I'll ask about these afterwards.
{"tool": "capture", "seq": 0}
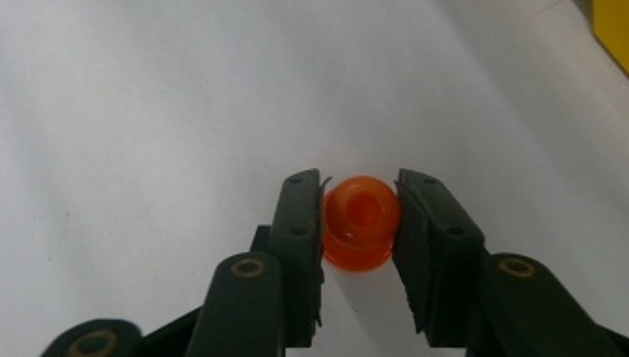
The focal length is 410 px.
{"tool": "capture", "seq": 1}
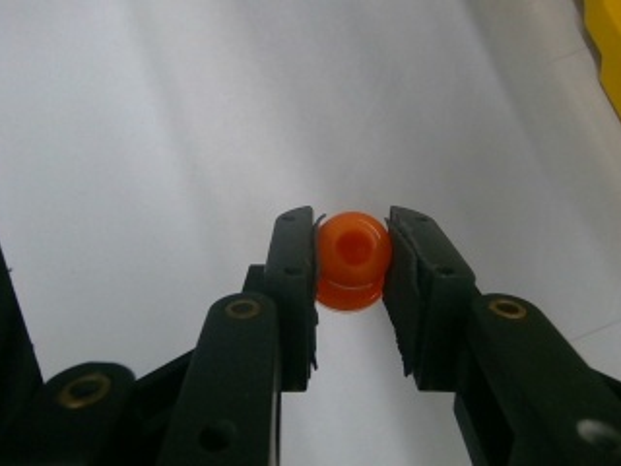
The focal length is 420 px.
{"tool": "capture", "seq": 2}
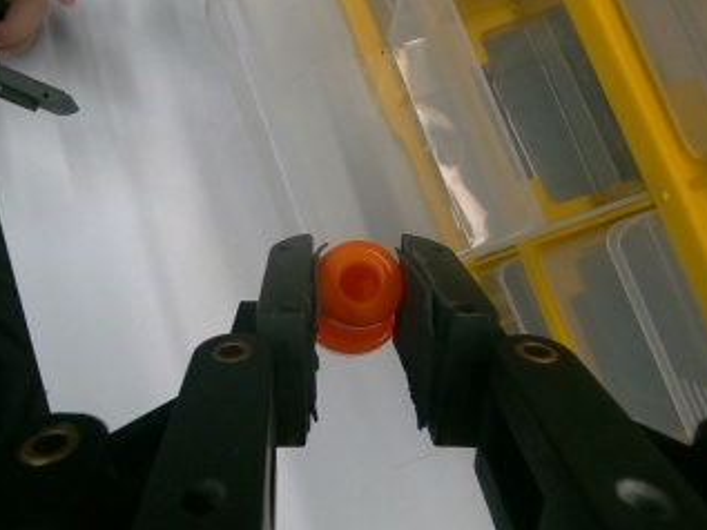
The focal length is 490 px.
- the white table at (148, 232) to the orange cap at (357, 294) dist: 11.0 in
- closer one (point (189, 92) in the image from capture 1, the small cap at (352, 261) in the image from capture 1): the small cap at (352, 261) in the image from capture 1
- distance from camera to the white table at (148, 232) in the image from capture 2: 13.3 in
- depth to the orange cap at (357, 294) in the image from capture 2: 4.0 in
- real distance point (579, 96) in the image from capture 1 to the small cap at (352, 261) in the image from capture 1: 6.6 in
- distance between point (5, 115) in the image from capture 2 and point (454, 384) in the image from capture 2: 15.4 in
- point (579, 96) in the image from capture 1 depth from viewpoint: 7.7 in
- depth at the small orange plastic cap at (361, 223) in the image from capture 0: 3.9 in
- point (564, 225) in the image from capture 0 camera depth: 5.2 in
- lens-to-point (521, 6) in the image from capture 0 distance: 5.9 in
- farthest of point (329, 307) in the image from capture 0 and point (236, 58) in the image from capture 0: point (236, 58) in the image from capture 0
